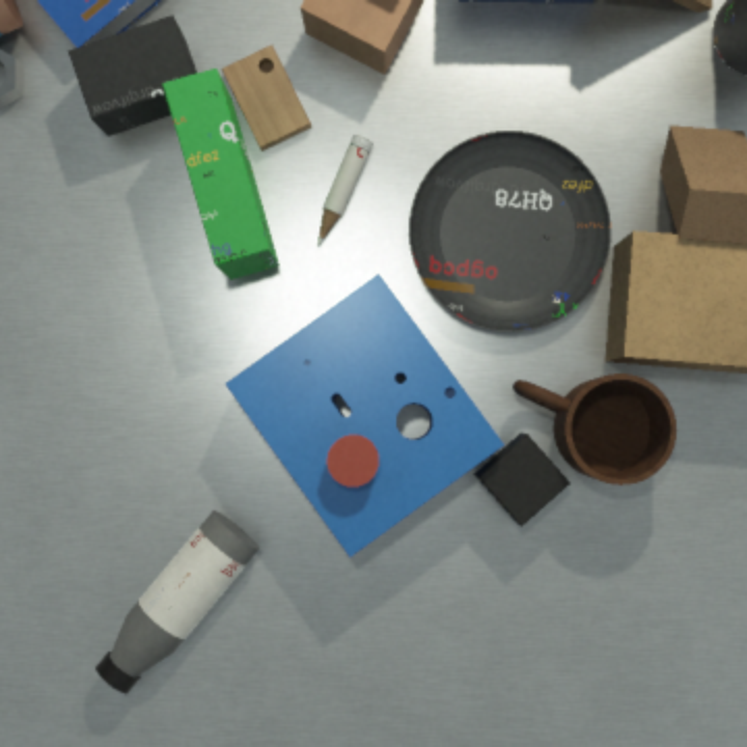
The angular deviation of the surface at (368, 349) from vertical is 90°.
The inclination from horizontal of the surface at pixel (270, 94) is 0°.
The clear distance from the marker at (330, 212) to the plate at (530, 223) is 4.4 centimeters.
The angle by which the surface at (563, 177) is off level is 26°.
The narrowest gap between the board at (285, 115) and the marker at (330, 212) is 3.1 centimeters.
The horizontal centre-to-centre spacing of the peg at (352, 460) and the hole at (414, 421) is 4.9 centimeters.
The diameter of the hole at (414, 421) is 2.5 centimeters.
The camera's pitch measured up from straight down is 2°.
